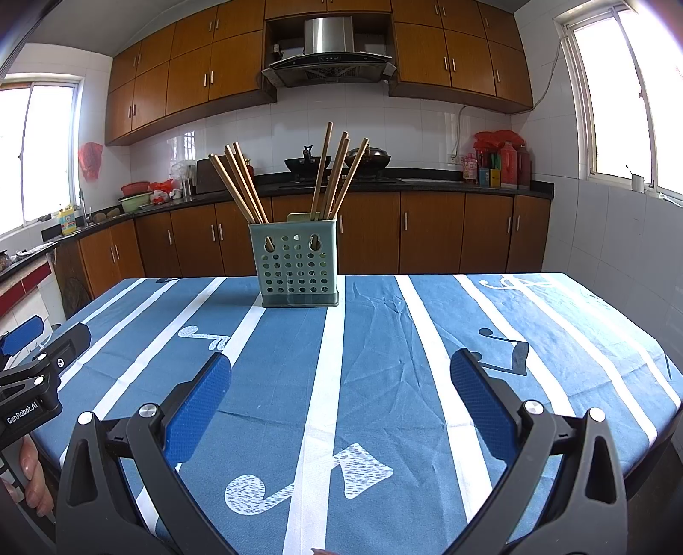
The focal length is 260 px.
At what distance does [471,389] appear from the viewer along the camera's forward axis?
89 mm

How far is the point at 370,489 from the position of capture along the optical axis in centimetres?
15.6

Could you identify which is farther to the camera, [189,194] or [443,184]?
[189,194]

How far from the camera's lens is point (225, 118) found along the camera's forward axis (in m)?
1.785

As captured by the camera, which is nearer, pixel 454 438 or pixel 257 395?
pixel 454 438

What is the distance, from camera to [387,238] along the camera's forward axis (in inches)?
62.02

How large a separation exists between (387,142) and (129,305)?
1995 millimetres

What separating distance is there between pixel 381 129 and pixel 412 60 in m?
0.638

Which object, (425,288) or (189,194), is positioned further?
(189,194)

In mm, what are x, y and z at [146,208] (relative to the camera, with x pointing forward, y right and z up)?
(1655, -1580, 558)

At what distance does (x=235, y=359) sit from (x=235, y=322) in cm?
9.8

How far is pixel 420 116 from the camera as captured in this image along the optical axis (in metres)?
1.769

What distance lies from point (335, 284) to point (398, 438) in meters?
0.267

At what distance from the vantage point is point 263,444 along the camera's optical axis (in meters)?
0.196

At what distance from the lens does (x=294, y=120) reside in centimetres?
180.8

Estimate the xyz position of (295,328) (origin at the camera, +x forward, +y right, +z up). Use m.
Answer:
(0.378, -0.067, -0.075)

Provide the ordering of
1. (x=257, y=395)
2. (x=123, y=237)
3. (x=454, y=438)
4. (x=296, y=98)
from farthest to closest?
1. (x=296, y=98)
2. (x=123, y=237)
3. (x=257, y=395)
4. (x=454, y=438)

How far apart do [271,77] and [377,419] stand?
202.9 cm

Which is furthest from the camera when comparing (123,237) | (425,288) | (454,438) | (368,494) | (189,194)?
(189,194)

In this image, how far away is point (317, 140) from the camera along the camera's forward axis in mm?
1870

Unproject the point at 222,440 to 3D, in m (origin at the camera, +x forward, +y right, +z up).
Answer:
(0.194, -0.111, -0.152)

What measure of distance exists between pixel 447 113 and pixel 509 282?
1.907 metres

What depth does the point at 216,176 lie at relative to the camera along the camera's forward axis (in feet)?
6.208
